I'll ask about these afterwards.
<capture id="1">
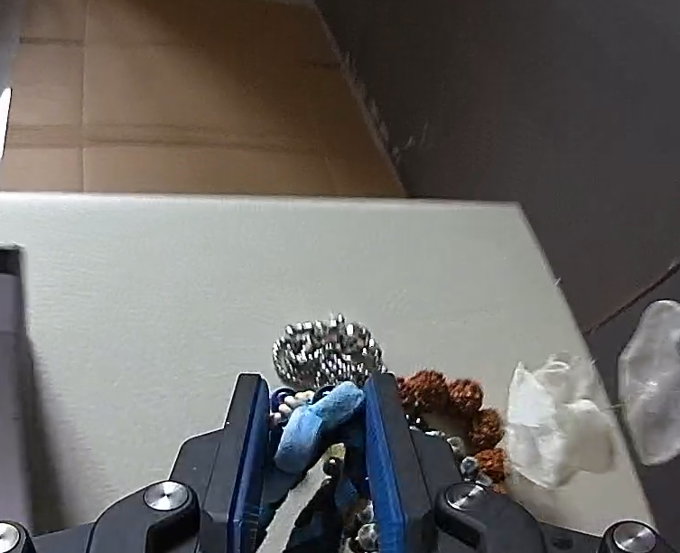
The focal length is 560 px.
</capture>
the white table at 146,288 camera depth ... 0.22 m
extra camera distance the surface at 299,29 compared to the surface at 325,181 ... 0.23 m
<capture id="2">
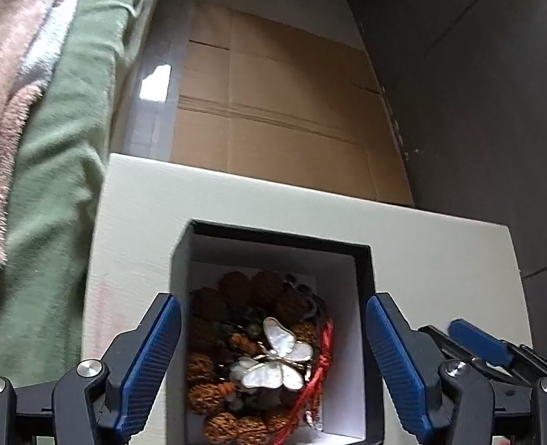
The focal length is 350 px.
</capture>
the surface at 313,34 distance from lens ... 1.17 m
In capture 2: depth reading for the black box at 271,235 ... 0.18 m
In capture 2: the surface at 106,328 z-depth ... 0.17 m
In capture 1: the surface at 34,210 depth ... 0.22 m
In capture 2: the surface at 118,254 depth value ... 0.19 m
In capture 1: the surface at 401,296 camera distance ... 0.28 m
